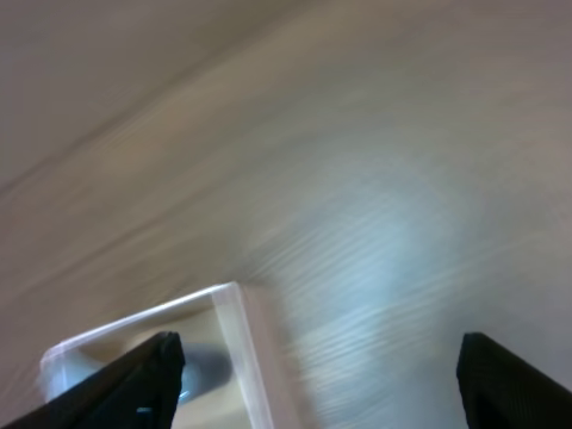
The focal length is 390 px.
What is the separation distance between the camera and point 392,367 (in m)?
0.378

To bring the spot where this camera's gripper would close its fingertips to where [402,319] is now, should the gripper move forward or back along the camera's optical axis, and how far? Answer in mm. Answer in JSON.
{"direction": "forward", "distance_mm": 290}

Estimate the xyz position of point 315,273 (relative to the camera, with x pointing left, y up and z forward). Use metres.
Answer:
(-0.033, -0.064, 0.422)

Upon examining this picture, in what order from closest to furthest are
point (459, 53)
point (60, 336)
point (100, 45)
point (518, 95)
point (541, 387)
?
point (541, 387) < point (518, 95) < point (459, 53) < point (60, 336) < point (100, 45)

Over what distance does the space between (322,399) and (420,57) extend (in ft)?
1.294

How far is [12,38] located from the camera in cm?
58.0

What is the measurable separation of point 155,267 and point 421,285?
0.311m

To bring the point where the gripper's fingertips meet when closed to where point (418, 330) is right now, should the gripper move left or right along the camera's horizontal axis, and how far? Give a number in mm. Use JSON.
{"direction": "right", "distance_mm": 127}

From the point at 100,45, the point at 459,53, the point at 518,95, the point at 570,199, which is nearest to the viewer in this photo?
the point at 570,199

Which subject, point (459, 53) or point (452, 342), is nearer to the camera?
point (452, 342)

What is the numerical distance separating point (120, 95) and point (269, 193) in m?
0.253

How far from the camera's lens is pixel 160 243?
1.596ft

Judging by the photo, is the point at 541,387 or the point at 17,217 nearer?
the point at 541,387

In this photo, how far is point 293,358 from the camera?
0.409 m

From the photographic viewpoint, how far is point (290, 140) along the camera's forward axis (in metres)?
0.466

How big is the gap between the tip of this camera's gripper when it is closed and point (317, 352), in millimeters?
329

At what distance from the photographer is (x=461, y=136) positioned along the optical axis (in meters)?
0.407

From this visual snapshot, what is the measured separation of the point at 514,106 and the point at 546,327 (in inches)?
9.00

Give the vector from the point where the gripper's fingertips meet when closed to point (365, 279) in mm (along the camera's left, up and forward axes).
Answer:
(-78, -34, 310)

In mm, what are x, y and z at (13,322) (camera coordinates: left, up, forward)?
(352, -140, 524)

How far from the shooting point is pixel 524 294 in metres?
0.357

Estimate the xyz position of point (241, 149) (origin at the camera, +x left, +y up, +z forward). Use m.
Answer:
(0.054, 0.080, 0.483)

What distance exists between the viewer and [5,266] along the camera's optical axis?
0.549 metres

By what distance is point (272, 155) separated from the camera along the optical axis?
0.468 metres

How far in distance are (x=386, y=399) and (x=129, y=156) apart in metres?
0.431

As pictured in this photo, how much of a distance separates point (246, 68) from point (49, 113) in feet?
0.937

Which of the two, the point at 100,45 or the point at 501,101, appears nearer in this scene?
the point at 501,101
